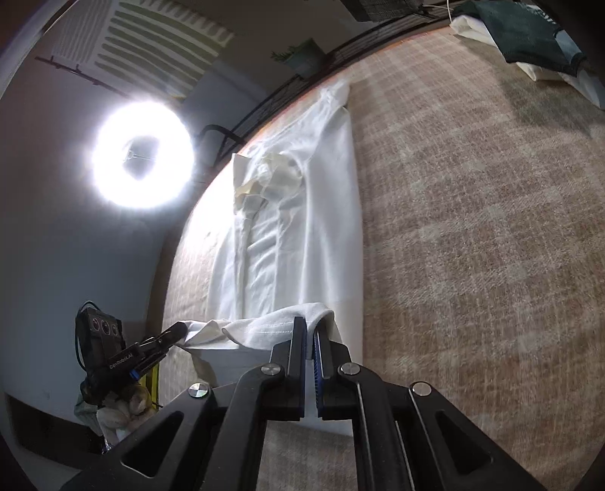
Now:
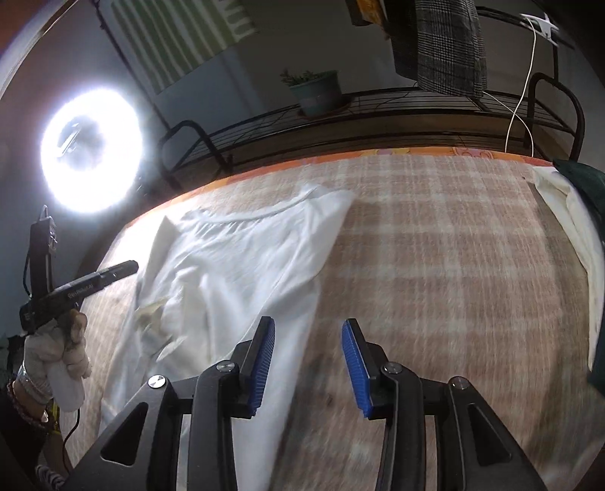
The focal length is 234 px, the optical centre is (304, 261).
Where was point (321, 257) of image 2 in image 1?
[344, 106]
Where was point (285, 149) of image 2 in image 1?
hidden
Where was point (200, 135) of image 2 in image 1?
[224, 133]
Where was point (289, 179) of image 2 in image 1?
[312, 97]
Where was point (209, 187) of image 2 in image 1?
[259, 133]
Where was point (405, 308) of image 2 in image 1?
[394, 97]
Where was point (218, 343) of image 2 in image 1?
[302, 166]
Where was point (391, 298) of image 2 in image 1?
[385, 98]
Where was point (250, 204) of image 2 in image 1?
[293, 118]
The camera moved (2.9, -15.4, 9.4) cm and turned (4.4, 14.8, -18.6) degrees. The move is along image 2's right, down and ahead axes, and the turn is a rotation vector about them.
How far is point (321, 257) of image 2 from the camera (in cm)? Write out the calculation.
In image 1: (344, 106)
Lens distortion: too large to triangulate
Depth by eye ≈ 17.1 cm
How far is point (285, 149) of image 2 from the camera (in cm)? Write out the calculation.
In image 1: hidden, so can't triangulate
Depth by eye ≈ 95.0 cm
